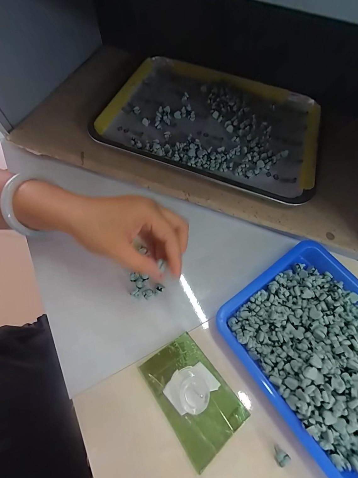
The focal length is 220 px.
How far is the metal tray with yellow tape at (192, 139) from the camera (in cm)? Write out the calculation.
Opposite edges: (94, 120), (314, 193)
Real size ~ 37.8 cm
Size in pixels = sqrt((314 - 94)**2 + (193 - 120)**2) = 232 px
Depth = focal length * real size / size in pixels = 220 * 37.8 / 232 = 35.8 cm
